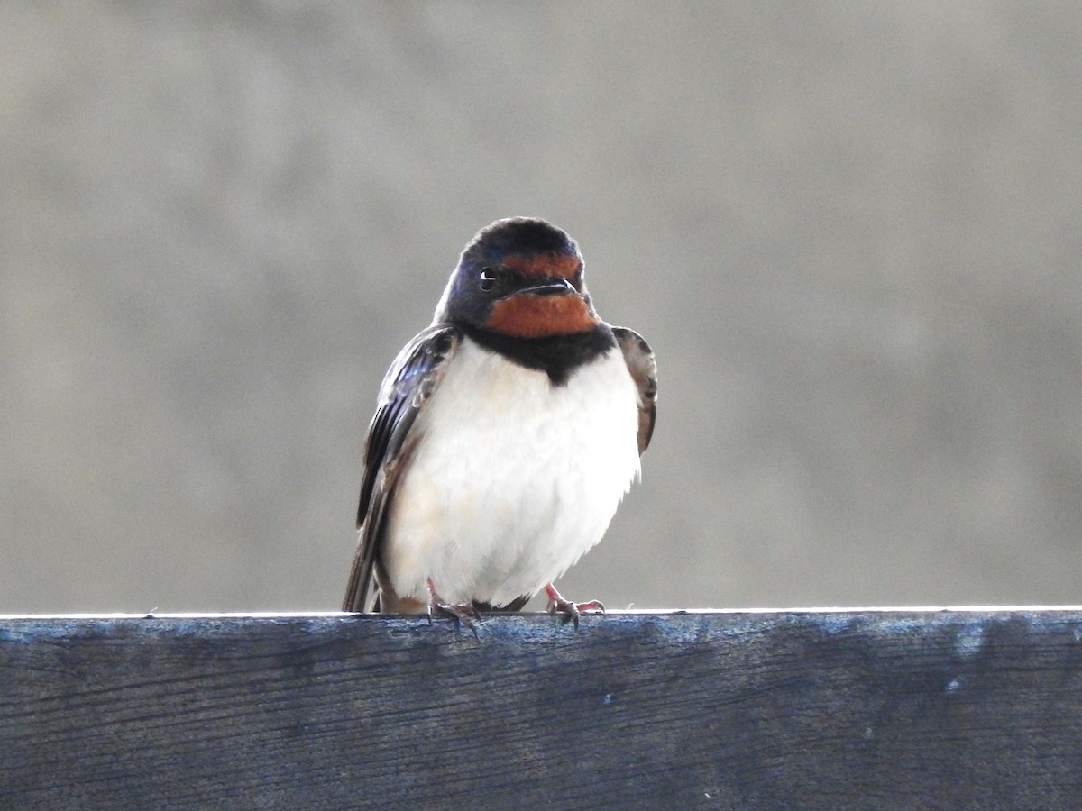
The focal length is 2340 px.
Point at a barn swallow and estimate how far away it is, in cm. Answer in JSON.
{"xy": [499, 434], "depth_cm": 55.6}
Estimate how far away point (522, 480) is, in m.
0.556
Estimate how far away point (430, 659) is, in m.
0.414
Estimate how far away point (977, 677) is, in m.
0.422
